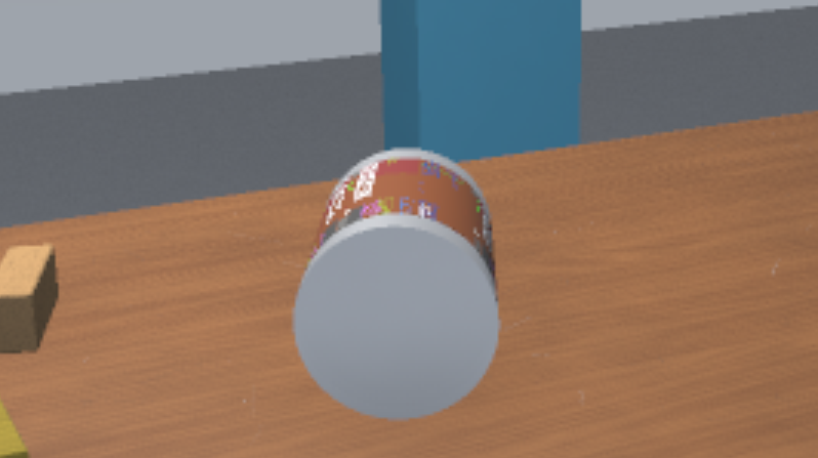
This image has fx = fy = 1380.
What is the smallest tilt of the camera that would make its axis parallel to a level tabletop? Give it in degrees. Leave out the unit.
17
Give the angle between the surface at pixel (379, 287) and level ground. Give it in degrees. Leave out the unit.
90
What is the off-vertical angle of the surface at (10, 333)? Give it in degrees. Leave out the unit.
0
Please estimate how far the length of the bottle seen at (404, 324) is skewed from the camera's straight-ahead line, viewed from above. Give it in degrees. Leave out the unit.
2
